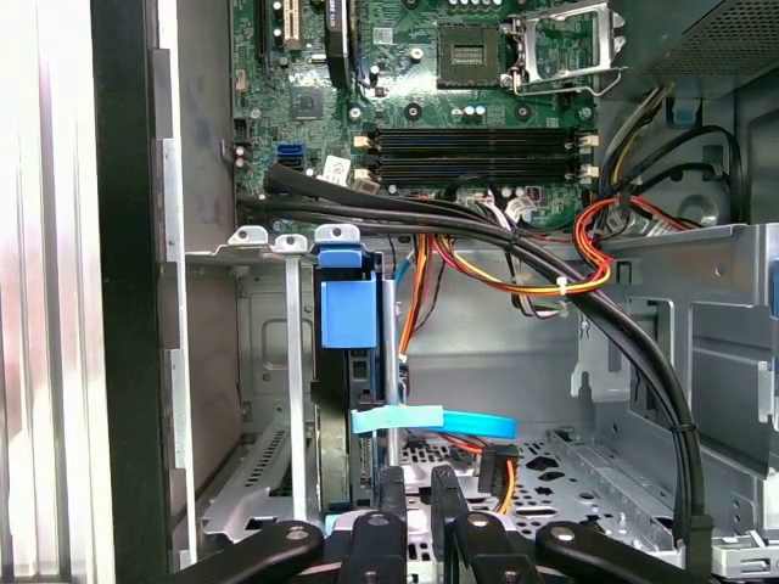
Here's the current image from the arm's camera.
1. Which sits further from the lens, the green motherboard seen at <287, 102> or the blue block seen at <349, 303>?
Looks like the green motherboard.
